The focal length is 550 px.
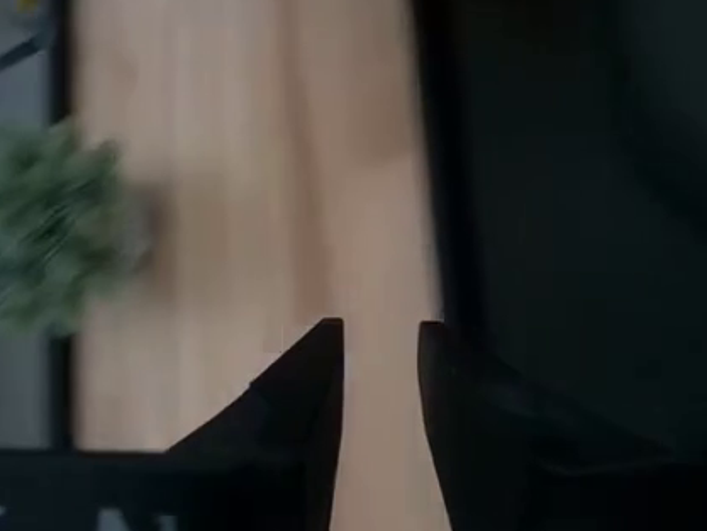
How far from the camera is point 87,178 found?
0.351 metres

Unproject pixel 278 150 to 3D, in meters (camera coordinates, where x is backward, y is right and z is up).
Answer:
(-0.384, -0.053, 0.081)

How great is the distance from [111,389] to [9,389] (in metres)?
2.037

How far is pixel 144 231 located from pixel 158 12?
0.632 ft

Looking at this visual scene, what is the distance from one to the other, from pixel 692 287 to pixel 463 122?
0.142 metres

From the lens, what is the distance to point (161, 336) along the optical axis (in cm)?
43.5

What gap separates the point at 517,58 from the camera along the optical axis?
299mm

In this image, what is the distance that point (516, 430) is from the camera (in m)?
0.066

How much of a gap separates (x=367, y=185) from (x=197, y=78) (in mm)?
186

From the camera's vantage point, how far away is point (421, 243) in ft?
1.070

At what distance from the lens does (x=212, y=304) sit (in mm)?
409

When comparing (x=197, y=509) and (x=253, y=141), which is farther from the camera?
(x=253, y=141)

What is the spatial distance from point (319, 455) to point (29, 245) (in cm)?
33.5

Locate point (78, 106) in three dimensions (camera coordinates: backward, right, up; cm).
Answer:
(-51.1, -26.1, 15.2)

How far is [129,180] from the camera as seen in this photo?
45.6 centimetres

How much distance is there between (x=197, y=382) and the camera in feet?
1.353

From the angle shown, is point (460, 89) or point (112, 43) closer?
point (460, 89)

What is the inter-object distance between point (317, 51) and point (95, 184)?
173mm

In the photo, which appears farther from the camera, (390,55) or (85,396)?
(85,396)

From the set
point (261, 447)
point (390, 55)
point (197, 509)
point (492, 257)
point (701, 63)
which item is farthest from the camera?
point (390, 55)

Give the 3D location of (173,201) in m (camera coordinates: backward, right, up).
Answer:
(-0.437, -0.144, 0.052)

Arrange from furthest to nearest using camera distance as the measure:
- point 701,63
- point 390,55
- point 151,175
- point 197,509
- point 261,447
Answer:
point 151,175, point 390,55, point 701,63, point 261,447, point 197,509

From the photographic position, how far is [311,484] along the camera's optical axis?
61mm
